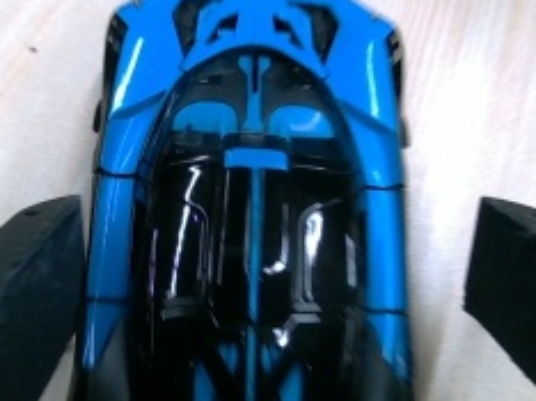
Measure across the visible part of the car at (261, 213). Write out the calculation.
Physical size ≈ 5.4 cm
Edge pixels: (92, 213), (402, 213)
Apparent size = 402 - 92 = 310 px
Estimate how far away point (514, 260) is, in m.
0.079
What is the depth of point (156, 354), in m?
0.073
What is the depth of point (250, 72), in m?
0.094
